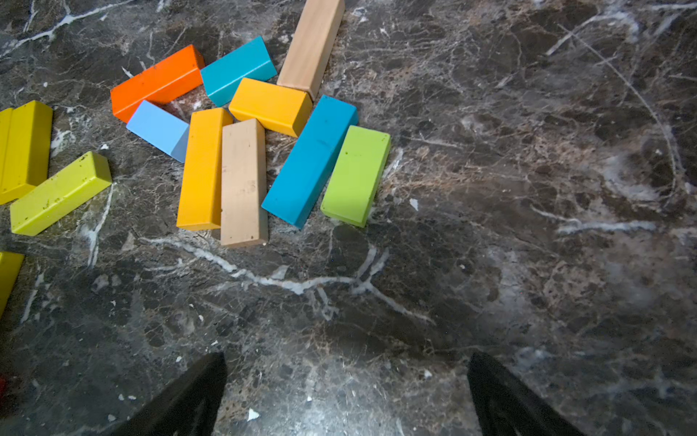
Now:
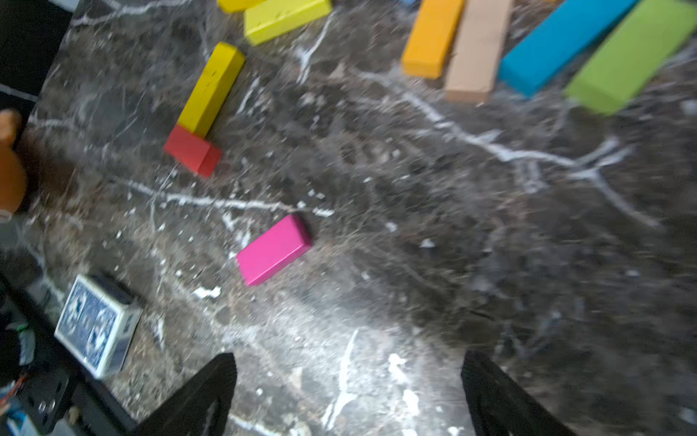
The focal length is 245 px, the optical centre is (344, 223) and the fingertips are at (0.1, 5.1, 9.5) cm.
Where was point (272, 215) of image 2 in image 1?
out of view
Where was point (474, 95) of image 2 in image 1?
[251, 242]
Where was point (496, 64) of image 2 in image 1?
[258, 210]
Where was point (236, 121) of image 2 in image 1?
[21, 333]
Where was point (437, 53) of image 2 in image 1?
[207, 212]
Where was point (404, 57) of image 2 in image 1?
[177, 223]
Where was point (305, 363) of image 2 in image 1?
out of view
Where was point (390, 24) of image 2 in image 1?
[171, 184]
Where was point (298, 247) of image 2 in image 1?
out of view
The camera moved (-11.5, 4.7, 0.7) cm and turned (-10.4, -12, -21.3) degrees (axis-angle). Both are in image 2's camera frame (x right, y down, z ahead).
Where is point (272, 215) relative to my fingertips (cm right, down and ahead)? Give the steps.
In image 1: out of view, so can't triangulate
Estimated depth ~ 22.2 cm
Right of the camera = (x - centre x) * depth / focal length = (272 - 344) * 22.2 / 245 = -6.5 cm
Down from the camera = (y - centre y) * depth / focal length = (215 - 223) * 22.2 / 245 = -0.7 cm
From the fingertips = (right, down, depth) - fingertips = (-6.5, -0.7, 22.2) - (0.1, 5.1, 9.5) = (-6.6, -5.8, 12.7) cm
Would the fingertips close on that exact spot? no
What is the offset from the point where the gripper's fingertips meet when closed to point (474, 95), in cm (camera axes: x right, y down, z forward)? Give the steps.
In image 1: (251, 242)
Lens distortion: small
Corrected for the turn = (251, 242) rotated by (10.4, 12, 21.3) degrees = (312, 174)
Parallax in x = 312 - 474 = -162 px
Pixels from centre = 312 - 344 = -32 px
Depth = (focal length * move right - pixels from centre * move ahead) / parallax = (245 * (-11.5) - (-32) * 0.7) / (-162) = (-2817.5 - (-22.4)) / (-162) = -2795.1 / (-162) = 17.3 cm
Right of the camera ~ 9.2 cm
Down from the camera ~ -8.5 cm
From the fingertips = (right, down, depth) - fingertips = (9.2, -8.5, 17.3) - (0.1, 5.1, 9.5) = (9.1, -13.6, 7.8) cm
Would the fingertips close on that exact spot? no
